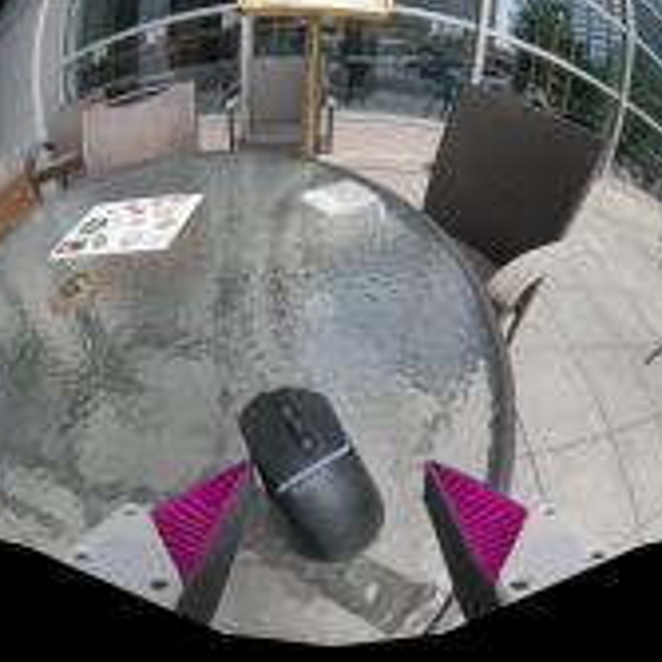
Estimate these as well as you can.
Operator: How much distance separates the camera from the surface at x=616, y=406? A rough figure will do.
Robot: 113 cm
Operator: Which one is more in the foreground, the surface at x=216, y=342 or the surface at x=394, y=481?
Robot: The surface at x=394, y=481
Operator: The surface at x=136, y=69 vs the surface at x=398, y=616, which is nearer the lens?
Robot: The surface at x=398, y=616
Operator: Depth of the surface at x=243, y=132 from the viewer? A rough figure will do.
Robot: 201 cm
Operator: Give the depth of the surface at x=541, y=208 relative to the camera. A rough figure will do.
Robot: 78 cm
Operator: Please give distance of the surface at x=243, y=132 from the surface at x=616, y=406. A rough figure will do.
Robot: 267 cm
